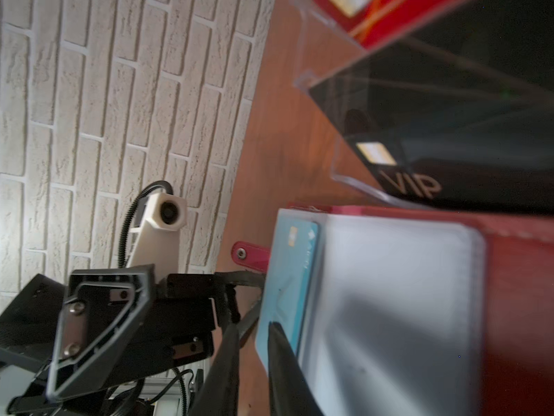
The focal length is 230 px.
Q1. How far away does pixel (6, 386) sit from the point where this was shot, in centimetres?
A1. 19.4 cm.

Q2. What depth does the camera see pixel (119, 13) at, in centimetres?
A2. 42.7 cm.

Q3. Compute the norm of the vector from pixel (361, 140) to pixel (210, 107). Measure in centimetres.
A3. 52.4 cm.

Q4. Estimate depth: pixel (361, 140). Measure in centimetres.
A4. 7.4 cm.

Q5. Depth check: which is nearer the camera, pixel (154, 47) or pixel (120, 381)?
A5. Pixel (120, 381).

Q6. What's the range from the camera to pixel (210, 107), in centimetres?
A6. 52.3 cm.

Q7. how far between pixel (6, 386) and pixel (120, 381)
Measure in centimetres.
A7. 17.3 cm.

Q8. the depth at pixel (208, 326), in centimetres?
A8. 20.9 cm.

